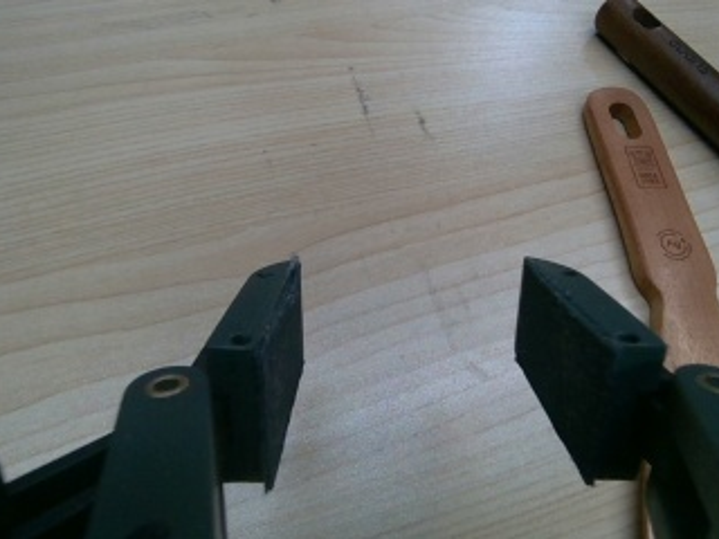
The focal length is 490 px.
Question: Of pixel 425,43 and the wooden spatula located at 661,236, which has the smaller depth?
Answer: wooden spatula located at 661,236

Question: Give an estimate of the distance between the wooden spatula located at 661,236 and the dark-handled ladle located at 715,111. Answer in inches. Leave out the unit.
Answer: 2.7

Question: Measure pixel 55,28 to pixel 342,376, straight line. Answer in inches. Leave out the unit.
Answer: 8.1

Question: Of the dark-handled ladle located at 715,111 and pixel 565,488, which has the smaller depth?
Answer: pixel 565,488

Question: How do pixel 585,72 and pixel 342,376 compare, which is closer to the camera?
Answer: pixel 342,376

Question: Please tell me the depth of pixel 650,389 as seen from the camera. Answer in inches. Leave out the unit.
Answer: 2.8

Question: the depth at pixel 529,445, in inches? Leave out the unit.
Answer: 5.5

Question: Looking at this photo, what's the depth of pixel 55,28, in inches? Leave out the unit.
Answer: 8.6

